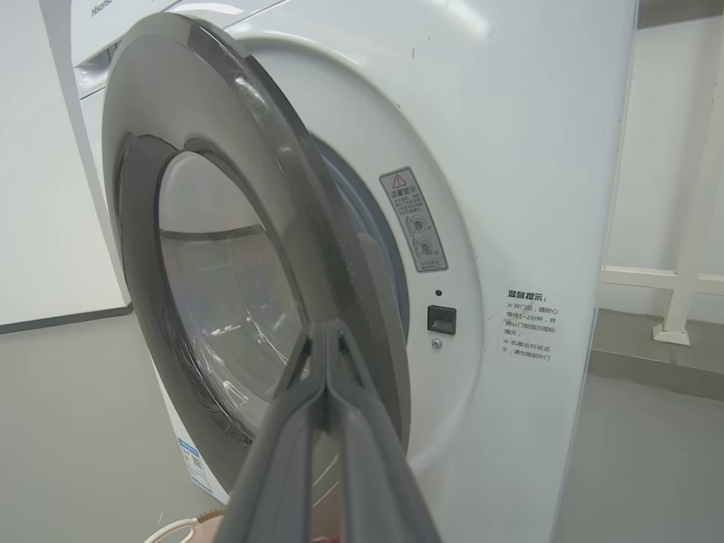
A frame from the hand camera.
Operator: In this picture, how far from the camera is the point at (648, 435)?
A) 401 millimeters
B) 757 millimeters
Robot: B)
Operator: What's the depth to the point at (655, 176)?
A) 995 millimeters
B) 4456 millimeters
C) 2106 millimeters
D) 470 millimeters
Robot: A)
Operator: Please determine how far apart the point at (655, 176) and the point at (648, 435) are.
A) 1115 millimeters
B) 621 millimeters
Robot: B)
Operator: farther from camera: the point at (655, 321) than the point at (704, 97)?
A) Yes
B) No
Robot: A)
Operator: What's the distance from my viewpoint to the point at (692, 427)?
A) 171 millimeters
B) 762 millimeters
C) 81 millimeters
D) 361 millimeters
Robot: B)
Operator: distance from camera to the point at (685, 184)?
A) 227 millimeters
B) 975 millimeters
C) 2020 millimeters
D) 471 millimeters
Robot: B)
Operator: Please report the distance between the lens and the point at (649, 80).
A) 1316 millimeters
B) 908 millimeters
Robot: B)
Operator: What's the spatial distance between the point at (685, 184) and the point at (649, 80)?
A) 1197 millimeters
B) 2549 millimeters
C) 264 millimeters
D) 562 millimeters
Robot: C)
